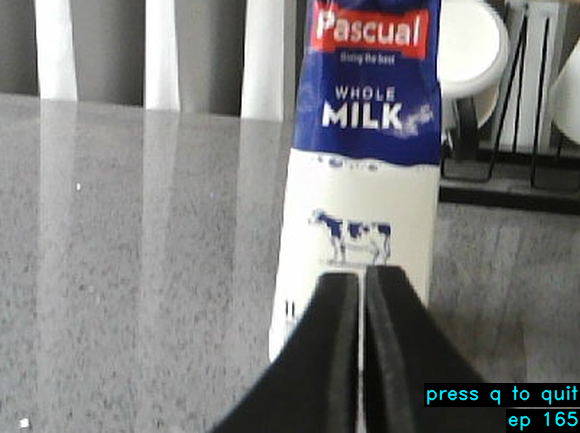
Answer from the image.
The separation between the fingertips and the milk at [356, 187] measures 194 millimetres.
